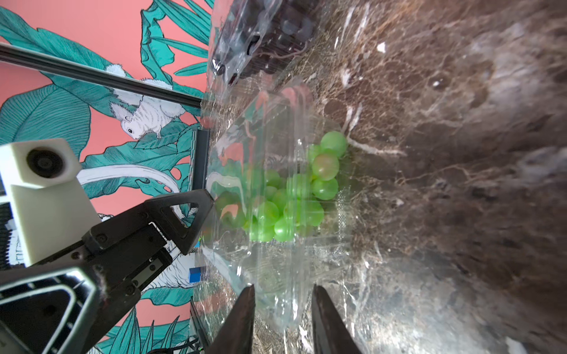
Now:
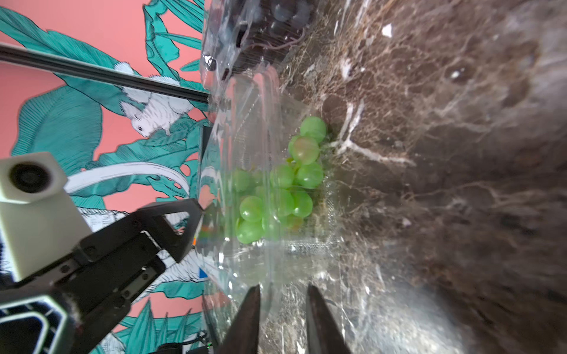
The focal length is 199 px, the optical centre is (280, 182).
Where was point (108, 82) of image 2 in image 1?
[98, 83]
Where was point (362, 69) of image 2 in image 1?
[360, 78]
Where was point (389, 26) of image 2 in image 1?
[383, 44]
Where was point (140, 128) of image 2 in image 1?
[130, 131]
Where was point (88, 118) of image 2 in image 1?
[75, 118]
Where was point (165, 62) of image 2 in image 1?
[159, 66]
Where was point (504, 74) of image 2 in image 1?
[471, 83]
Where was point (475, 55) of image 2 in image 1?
[450, 69]
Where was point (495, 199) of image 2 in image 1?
[467, 177]
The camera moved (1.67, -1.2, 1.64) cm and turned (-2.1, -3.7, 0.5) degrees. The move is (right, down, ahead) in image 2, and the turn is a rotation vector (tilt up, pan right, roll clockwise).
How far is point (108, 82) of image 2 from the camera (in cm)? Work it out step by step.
In image 1: (98, 83)
Lens distortion: small, but non-square pixels can throw off triangulation
Depth by eye ≈ 69.7 cm
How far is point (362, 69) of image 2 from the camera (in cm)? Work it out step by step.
In image 1: (360, 78)
Lens distortion: small, but non-square pixels can throw off triangulation
Depth by eye ≈ 12.4 cm
